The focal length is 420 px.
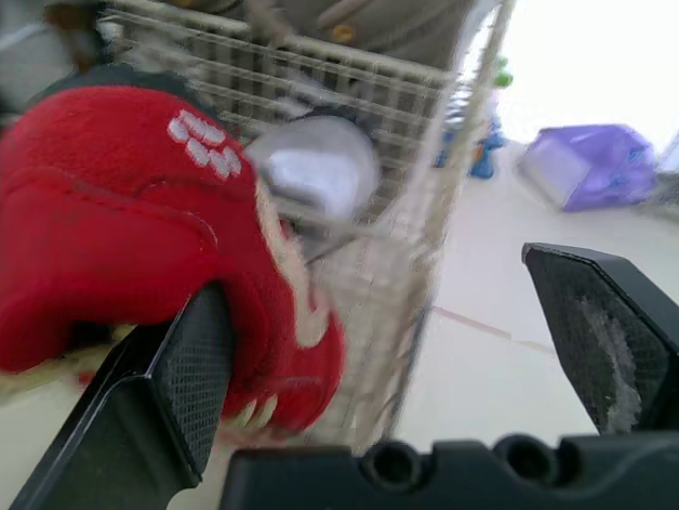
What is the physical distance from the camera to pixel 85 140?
0.073 metres

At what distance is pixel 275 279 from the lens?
9.5cm

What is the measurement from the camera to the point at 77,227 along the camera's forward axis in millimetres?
64

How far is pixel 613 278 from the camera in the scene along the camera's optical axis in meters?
0.071

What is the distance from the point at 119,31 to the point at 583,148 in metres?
0.481

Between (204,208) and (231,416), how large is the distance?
4.9cm

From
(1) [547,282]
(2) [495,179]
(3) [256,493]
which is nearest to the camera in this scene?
(3) [256,493]

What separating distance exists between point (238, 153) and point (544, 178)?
479 mm

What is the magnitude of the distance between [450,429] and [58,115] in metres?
0.253

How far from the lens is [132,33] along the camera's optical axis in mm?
215

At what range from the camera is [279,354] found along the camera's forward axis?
0.315ft

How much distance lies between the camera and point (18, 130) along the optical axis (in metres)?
0.078

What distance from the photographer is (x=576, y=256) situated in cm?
8.0

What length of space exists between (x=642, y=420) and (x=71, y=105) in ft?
0.360

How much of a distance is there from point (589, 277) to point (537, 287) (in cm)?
2.1

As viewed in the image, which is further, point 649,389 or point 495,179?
point 495,179

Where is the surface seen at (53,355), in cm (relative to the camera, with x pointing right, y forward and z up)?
(-4.4, 6.4, -1.5)

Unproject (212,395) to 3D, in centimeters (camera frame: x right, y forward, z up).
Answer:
(-2.4, 7.9, -2.6)

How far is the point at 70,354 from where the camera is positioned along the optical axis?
66 mm

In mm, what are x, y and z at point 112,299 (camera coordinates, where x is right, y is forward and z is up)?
(-34, 62, -7)

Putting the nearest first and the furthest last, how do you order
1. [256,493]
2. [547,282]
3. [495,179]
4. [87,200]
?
[256,493] < [87,200] < [547,282] < [495,179]

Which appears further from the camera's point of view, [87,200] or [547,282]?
[547,282]

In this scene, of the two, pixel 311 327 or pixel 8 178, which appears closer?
pixel 8 178
